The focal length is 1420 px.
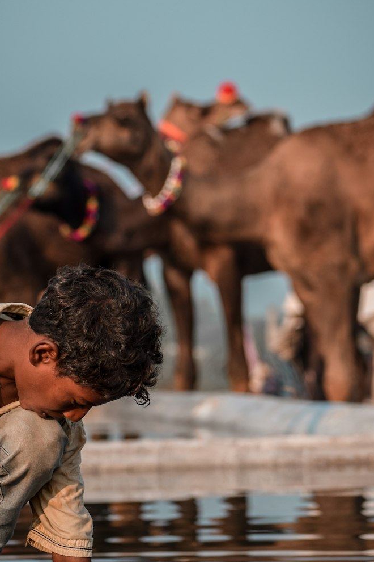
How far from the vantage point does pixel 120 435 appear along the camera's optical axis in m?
14.5

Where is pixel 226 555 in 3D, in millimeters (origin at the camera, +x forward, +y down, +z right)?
(5616, 1086, 156)

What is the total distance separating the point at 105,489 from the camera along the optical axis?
8.67 m

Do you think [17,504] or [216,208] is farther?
[216,208]

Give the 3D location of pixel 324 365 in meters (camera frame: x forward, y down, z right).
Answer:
(15.16, 0.91, 1.47)

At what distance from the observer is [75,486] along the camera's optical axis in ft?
12.3

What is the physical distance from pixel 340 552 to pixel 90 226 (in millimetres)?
12162

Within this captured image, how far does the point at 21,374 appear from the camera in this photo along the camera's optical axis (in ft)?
11.1

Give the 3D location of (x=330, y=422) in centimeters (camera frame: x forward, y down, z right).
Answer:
(1148, 114, 116)

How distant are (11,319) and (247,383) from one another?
14.6 meters

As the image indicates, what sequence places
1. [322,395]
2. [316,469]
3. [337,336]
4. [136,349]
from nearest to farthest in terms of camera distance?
[136,349] → [316,469] → [337,336] → [322,395]

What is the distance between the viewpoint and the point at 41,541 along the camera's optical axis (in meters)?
3.73

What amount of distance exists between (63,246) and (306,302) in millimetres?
5832

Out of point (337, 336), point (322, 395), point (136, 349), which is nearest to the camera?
point (136, 349)

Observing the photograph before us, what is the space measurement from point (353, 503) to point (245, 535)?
120 centimetres

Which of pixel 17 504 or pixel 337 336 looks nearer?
pixel 17 504

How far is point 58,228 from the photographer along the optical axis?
2013 cm

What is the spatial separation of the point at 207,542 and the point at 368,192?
9.67 m

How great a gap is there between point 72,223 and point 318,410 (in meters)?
6.21

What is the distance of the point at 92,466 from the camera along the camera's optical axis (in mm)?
9367

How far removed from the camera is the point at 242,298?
17919 millimetres

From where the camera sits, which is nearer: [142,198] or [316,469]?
[316,469]

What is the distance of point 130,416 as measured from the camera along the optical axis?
18.8 meters
